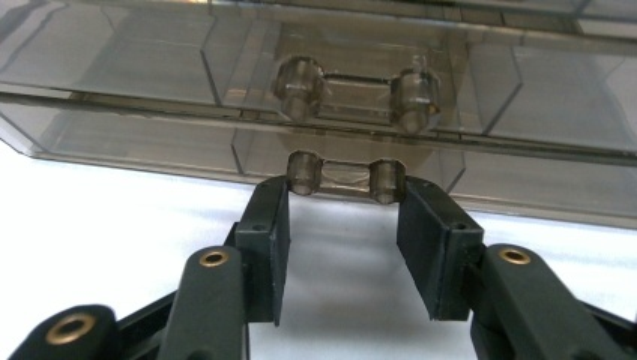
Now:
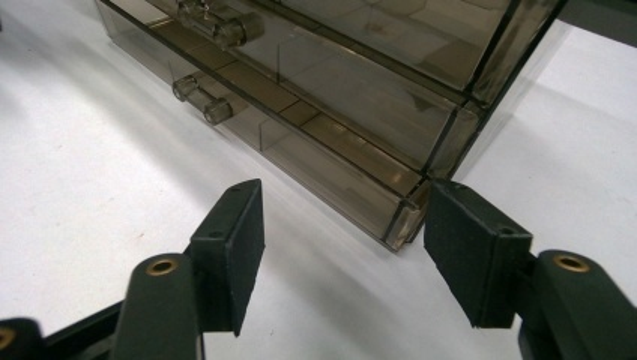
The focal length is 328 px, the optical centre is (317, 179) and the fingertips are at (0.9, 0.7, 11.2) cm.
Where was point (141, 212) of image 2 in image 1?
out of view
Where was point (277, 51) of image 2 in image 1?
[513, 91]
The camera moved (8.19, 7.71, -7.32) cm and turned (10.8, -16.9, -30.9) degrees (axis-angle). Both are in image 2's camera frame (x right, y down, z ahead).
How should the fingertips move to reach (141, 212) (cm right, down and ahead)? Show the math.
Match in image 1: out of view, so can't triangulate
Depth by eye: about 13.8 cm
Right of the camera = (x - centre x) * depth / focal length = (141 - 317) * 13.8 / 328 = -7.4 cm
Down from the camera = (y - centre y) * depth / focal length = (212 - 179) * 13.8 / 328 = 1.4 cm
From the fingertips = (right, down, depth) - fingertips = (-7.4, 1.4, 13.8) - (0.9, 0.7, 11.2) = (-8.3, 0.7, 2.6) cm
Would closing now pinch that exact spot? no
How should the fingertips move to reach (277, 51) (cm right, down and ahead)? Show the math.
Match in image 1: (513, 91)
Lens distortion: small
Corrected for the turn = (513, 91) rotated by (-10.8, 16.9, 30.9) degrees = (680, 311)
Disparity in x = 680 - 277 = 403 px
Pixels from centre = 680 - 317 = 363 px
Depth = (focal length * move right - pixels from centre * move ahead) / disparity = (328 * 8.19 - 363 * (-7.32)) / 403 = (2686.32 - (-2657.16)) / 403 = 5343.48 / 403 = 13.3 cm
Right of the camera = (x - centre x) * depth / focal length = (277 - 317) * 13.3 / 328 = -1.6 cm
Down from the camera = (y - centre y) * depth / focal length = (51 - 179) * 13.3 / 328 = -5.2 cm
From the fingertips = (right, down, depth) - fingertips = (-1.6, -5.2, 13.3) - (0.9, 0.7, 11.2) = (-2.5, -5.9, 2.1) cm
Would closing now pinch that exact spot? no
